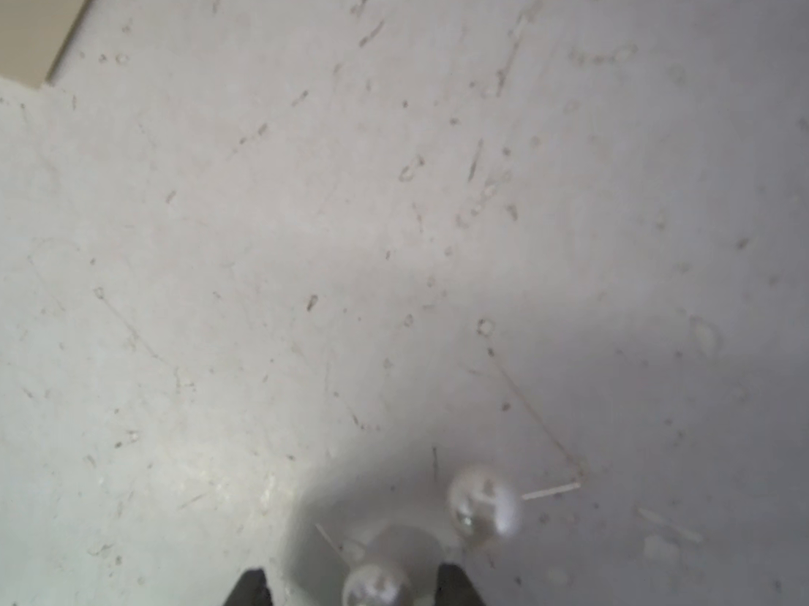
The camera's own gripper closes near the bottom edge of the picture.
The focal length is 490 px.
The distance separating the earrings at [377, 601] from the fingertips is 0.007 metres.
